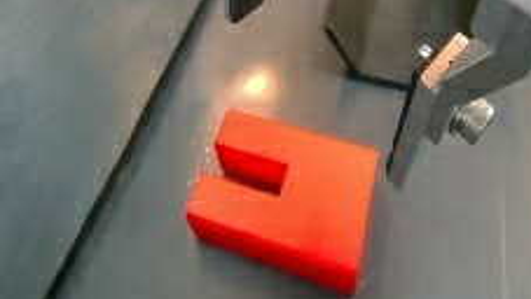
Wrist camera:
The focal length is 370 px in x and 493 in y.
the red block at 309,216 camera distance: 20.4 centimeters
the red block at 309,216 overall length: 9.7 centimeters
